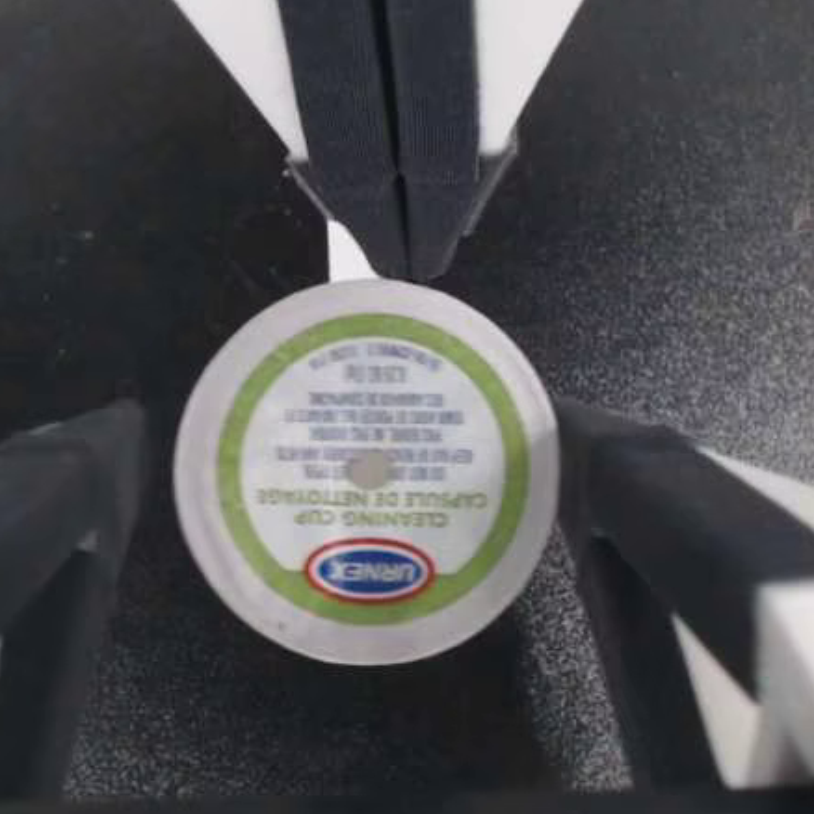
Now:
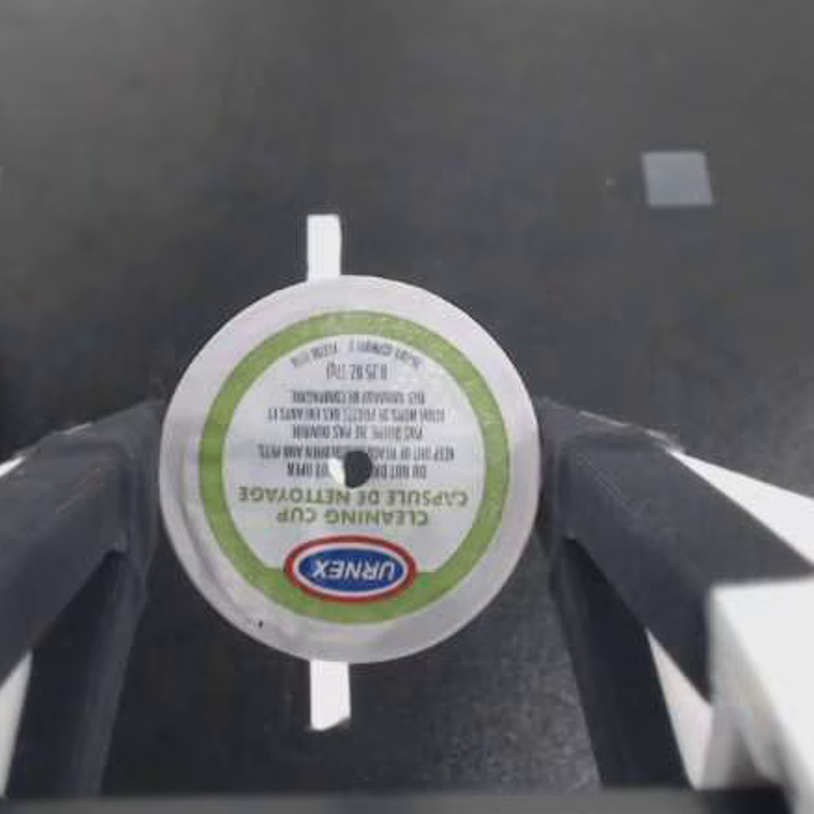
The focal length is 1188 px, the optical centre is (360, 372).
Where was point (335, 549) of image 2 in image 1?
moved
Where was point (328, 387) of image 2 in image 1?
moved
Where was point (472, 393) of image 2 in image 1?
moved
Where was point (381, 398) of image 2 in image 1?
moved
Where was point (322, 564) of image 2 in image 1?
moved
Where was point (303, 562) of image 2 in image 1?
moved
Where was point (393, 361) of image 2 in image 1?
moved
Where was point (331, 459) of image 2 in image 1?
moved
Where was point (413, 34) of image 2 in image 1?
out of view
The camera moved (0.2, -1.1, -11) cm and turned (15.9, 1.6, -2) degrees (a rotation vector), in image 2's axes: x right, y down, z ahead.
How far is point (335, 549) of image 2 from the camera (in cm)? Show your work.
Same point in image 1: it moved, so can't triangulate
Depth by eye ≈ 11.6 cm
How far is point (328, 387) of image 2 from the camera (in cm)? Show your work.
Same point in image 1: it moved, so can't triangulate
Depth by eye ≈ 11.6 cm
